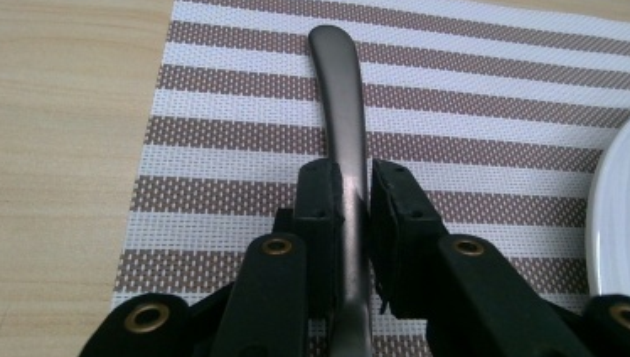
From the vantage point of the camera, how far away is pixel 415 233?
0.07 m

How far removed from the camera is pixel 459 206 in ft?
0.41

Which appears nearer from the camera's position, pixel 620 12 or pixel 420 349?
pixel 420 349

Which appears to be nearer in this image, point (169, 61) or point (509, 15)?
point (169, 61)

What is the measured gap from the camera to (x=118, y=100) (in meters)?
0.12

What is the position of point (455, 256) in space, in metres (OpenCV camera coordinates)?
(0.026, 0.014, 0.066)

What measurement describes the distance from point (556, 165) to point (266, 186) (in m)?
0.11

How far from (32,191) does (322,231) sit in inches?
3.54

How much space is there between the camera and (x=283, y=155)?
4.85 inches

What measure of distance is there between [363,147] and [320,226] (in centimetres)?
4.0

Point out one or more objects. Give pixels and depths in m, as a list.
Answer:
- spoon (341, 113): 0.111 m
- mat (489, 81): 0.153 m

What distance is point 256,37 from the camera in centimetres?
14.5

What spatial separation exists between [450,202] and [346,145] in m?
0.05

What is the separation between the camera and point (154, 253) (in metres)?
0.10

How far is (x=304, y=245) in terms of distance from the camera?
0.07 metres

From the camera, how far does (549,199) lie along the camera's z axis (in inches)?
5.12

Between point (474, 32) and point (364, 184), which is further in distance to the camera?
point (474, 32)

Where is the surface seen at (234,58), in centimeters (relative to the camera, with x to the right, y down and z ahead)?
(-3.0, -4.6, 13.9)
